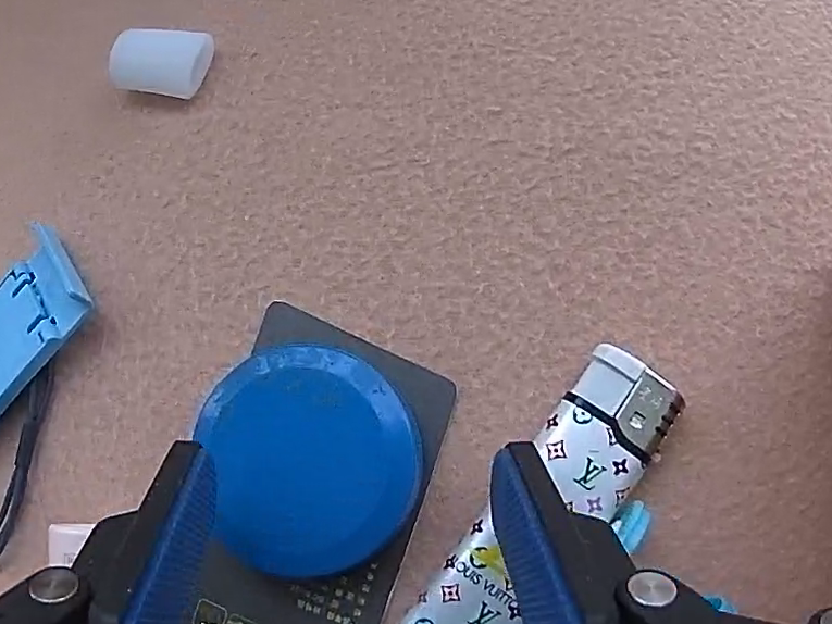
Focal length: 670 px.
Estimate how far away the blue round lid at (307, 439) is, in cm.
13.9
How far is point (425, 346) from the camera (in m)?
0.150
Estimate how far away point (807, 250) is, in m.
0.133
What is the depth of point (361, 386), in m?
0.135
